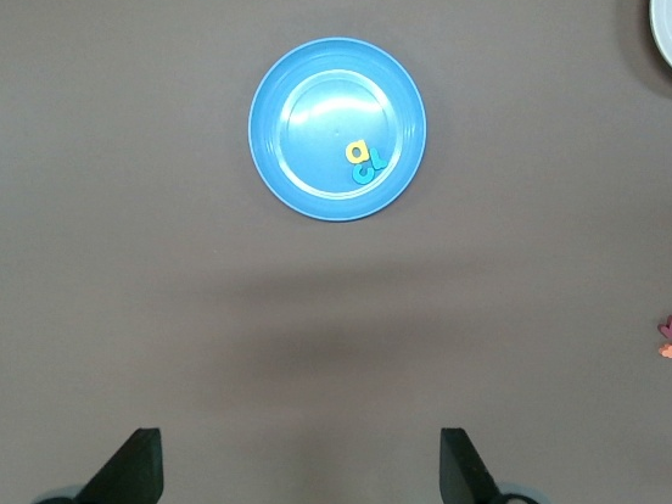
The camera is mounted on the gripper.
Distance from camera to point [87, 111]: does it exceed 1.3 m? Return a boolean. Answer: false
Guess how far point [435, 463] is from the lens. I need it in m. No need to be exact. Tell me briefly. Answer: Point [435, 463] sits about 0.63 m away.
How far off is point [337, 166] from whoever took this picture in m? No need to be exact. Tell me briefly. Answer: Approximately 0.55 m.
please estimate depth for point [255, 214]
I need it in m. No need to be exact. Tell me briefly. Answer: I'd estimate 0.57 m.
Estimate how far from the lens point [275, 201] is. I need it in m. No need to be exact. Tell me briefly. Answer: It's 0.56 m away.
